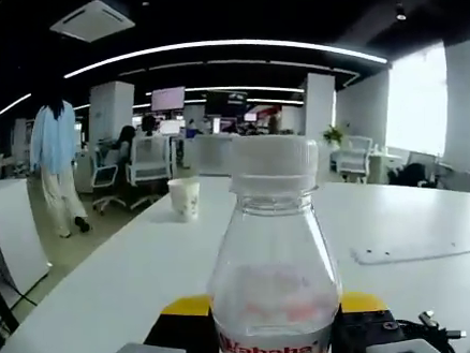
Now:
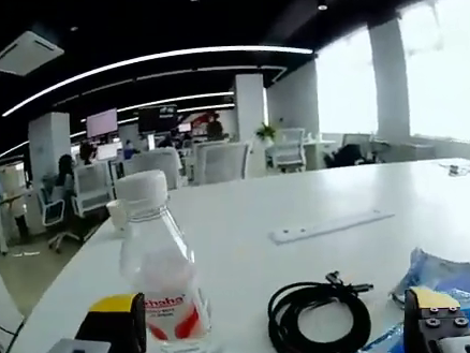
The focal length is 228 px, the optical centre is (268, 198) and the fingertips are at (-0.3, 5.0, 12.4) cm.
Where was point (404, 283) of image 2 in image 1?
out of view
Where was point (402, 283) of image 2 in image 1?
out of view
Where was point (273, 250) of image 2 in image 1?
[357, 271]
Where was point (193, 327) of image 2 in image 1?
out of view
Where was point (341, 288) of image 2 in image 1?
[435, 331]
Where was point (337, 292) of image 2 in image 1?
[428, 336]
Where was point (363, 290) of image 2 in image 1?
[454, 336]
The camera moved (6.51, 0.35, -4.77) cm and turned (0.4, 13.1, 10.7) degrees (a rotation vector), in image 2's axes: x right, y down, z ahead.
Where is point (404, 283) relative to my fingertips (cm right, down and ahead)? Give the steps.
Same point in image 1: out of view, so can't triangulate
Depth ≈ 22.3 cm
Right of the camera ≈ 16.4 cm
Down from the camera ≈ 10.2 cm
From the fingertips = (right, down, depth) − fingertips = (16.4, 10.2, 22.3) − (-0.3, 5.0, 12.4) = (16.7, 5.2, 9.9) cm
Between the fingers? no
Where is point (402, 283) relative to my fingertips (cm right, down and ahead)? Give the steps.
Same point in image 1: out of view, so can't triangulate
Depth ≈ 22.2 cm
Right of the camera ≈ 16.0 cm
Down from the camera ≈ 10.1 cm
From the fingertips = (right, down, depth) − fingertips = (16.0, 10.1, 22.2) − (-0.3, 5.0, 12.4) = (16.3, 5.1, 9.8) cm
Between the fingers? no
